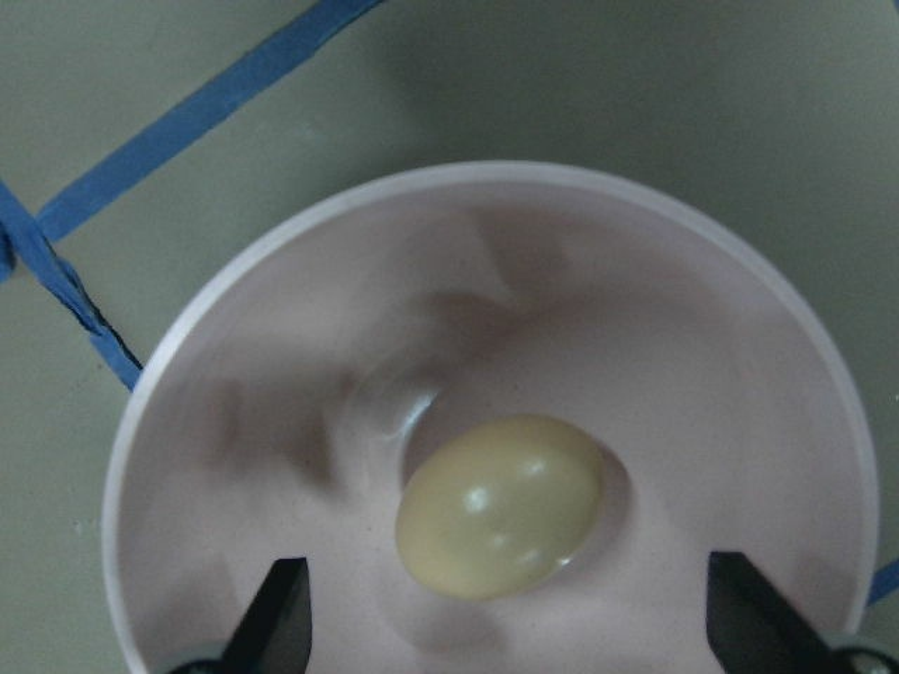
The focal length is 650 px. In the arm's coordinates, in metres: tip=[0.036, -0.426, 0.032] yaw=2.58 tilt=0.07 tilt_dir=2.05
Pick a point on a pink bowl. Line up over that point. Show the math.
Pink bowl: at (280, 351)
Going straight down, the gripper lands at: (502, 569)
Gap right in the picture: about -0.051 m
Gap up in the picture: about 0.057 m
Picture right, in the arm's axes = (cos(yaw), sin(yaw)) = (cos(2.58), sin(2.58)) = (-0.846, 0.533)
Picture up, in the arm's axes = (-sin(yaw), cos(yaw)) = (-0.533, -0.846)
Move = gap right * picture right + gap up * picture up = -0.051 * (-0.846, 0.533) + 0.057 * (-0.533, -0.846) = (0.013, -0.075) m
Target = tip + move = (0.036, -0.426) + (0.013, -0.075) = (0.049, -0.501) m
Distance to move = sqrt(0.013^2 + (-0.075)^2) = 0.076 m
Lined up before the move (within 0.02 m)? 0.076 >= 0.02, so no
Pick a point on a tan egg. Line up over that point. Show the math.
Tan egg: at (502, 504)
Going straight down, the gripper lands at: (502, 569)
Gap right in the picture: about 0.000 m
Gap up in the picture: about 0.017 m
Picture right, in the arm's axes = (cos(yaw), sin(yaw)) = (cos(2.58), sin(2.58)) = (-0.846, 0.533)
Picture up, in the arm's axes = (-sin(yaw), cos(yaw)) = (-0.533, -0.846)
Move = gap right * picture right + gap up * picture up = 0.000 * (-0.846, 0.533) + 0.017 * (-0.533, -0.846) = (-0.009, -0.014) m
Target = tip + move = (0.036, -0.426) + (-0.009, -0.014) = (0.027, -0.440) m
Distance to move = sqrt((-0.009)^2 + (-0.014)^2) = 0.017 m
Lined up before the move (within 0.02 m)? 0.017 < 0.02, so yes
